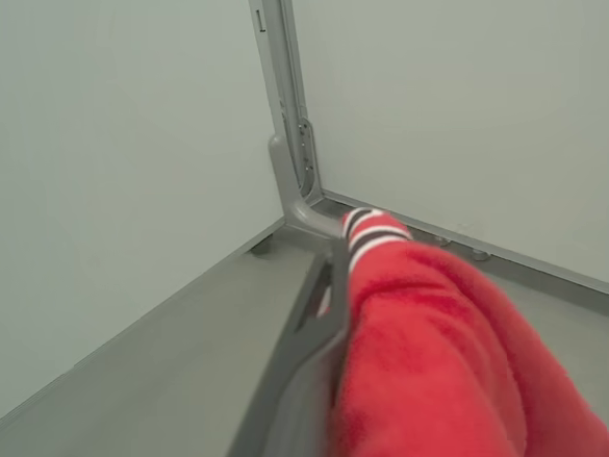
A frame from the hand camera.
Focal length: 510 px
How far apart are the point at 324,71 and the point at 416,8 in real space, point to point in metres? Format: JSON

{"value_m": 0.241}

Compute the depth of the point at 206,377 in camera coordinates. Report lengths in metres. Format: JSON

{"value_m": 0.838}

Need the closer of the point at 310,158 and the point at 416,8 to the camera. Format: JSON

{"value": "point at 416,8"}

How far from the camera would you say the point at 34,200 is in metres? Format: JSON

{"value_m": 0.668}

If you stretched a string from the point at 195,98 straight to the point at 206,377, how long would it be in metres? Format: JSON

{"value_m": 0.444}

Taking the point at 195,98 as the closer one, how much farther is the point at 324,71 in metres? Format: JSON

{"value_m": 0.146}

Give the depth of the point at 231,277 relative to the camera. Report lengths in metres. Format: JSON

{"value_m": 1.050}

